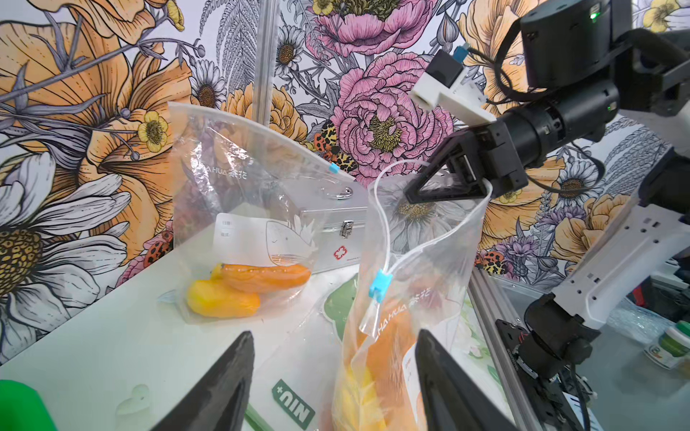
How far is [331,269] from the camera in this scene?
593 millimetres

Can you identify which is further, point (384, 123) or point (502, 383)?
point (384, 123)

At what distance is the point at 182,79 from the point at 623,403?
40.28 inches

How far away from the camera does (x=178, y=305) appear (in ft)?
1.40

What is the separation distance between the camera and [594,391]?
18.72 inches

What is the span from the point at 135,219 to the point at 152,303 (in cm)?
14.4

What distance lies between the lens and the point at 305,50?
2.149 feet

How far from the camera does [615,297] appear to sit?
0.38 metres

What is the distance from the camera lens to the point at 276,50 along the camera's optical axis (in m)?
0.67

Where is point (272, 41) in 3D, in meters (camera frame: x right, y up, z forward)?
(-0.175, 0.423, 0.657)

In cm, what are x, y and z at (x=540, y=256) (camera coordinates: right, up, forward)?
(60.8, -13.5, 72.3)

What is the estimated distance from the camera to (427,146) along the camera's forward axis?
67.8 cm

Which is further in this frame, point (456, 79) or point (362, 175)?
point (362, 175)

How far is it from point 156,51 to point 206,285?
365mm

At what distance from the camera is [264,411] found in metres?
0.33

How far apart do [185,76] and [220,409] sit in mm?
542

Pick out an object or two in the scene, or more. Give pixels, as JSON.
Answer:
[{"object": "clear bag", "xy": [429, 268]}, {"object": "small blue slider", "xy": [380, 285]}]

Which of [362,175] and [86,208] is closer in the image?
[86,208]
